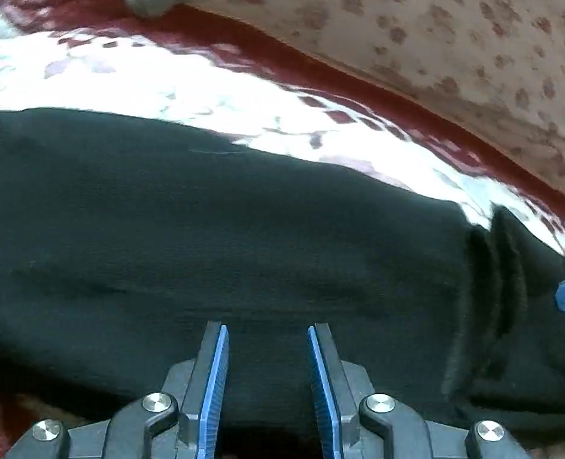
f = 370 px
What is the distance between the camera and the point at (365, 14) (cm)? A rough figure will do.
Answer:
38 centimetres
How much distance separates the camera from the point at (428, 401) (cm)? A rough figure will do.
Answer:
14 centimetres
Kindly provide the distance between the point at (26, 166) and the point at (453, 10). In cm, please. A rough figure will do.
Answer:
48 centimetres
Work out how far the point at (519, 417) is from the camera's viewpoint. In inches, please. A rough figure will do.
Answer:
6 inches
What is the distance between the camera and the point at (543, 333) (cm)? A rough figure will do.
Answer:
18 centimetres
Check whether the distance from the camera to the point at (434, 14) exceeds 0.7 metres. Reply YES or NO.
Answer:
NO
